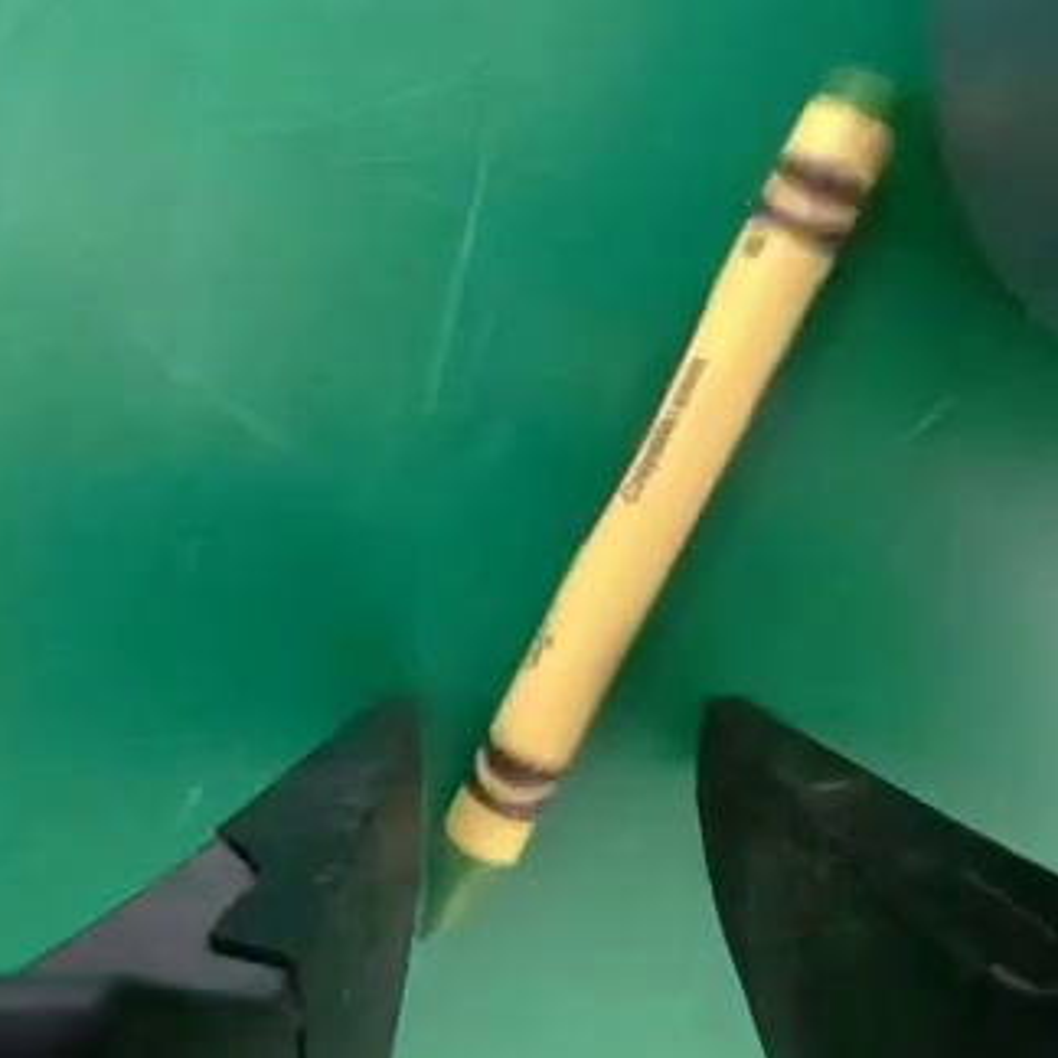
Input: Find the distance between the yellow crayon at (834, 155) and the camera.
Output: Estimated at 8.9 cm.
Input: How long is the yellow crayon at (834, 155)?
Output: Somewhere around 9.5 cm.
